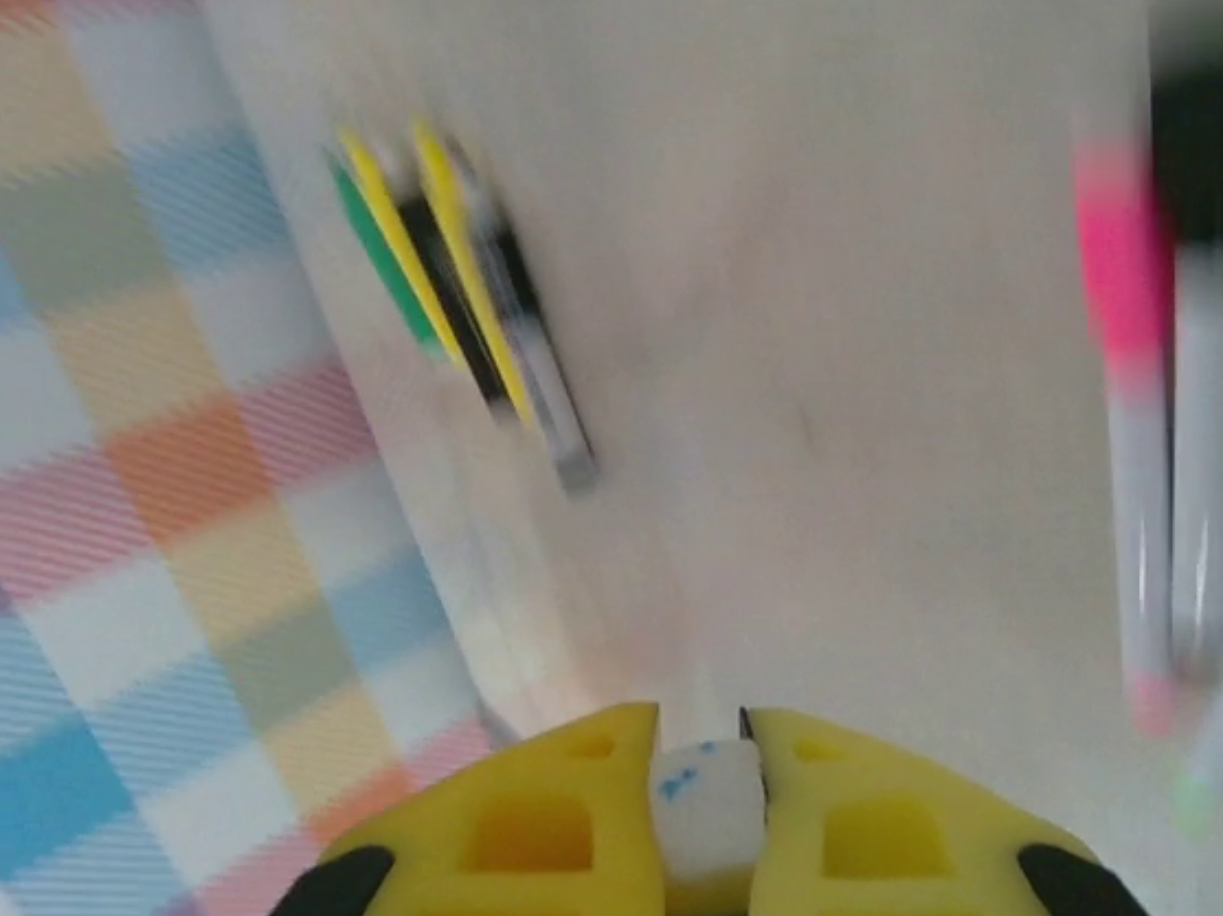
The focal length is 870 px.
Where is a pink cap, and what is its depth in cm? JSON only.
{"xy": [1118, 216], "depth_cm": 13.6}
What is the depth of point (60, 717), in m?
0.590
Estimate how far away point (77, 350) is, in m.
0.569
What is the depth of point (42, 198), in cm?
54.7
